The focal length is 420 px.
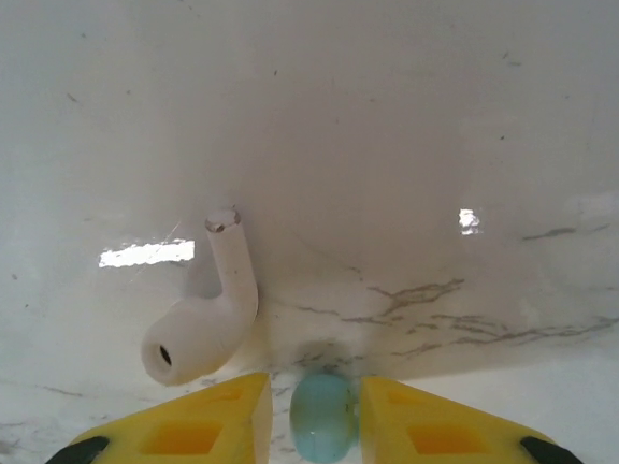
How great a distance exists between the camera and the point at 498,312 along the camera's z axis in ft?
0.279

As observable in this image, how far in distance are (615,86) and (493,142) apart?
0.018 meters

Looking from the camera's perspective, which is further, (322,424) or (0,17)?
(322,424)

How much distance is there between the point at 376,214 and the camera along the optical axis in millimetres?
75

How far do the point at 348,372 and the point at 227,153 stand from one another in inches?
2.27

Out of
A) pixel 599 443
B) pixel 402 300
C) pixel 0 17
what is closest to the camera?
pixel 0 17

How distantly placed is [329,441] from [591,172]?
7.3cm

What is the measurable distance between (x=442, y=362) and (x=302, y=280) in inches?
1.50

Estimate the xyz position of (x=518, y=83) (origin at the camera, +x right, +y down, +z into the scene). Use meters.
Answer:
(0.031, -0.022, 0.061)

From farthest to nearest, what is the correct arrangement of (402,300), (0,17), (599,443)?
(599,443) > (402,300) > (0,17)

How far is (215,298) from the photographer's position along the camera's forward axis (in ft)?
0.285

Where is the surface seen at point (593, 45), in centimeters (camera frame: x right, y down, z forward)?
(4.0, -2.6, 5.8)

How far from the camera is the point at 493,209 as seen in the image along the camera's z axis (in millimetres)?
73

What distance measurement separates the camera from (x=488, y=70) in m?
0.061

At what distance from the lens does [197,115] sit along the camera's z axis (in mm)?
67

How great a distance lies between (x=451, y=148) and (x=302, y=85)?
1.02 inches

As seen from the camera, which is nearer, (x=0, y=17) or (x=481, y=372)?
(x=0, y=17)

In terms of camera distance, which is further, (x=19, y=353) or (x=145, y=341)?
(x=19, y=353)

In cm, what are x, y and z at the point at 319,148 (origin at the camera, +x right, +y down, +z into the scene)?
(0.2, -1.4, 6.9)

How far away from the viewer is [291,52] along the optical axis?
61mm

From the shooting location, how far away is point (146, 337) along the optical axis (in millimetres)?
70

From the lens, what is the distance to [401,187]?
0.234ft

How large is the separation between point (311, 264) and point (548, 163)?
4.5cm
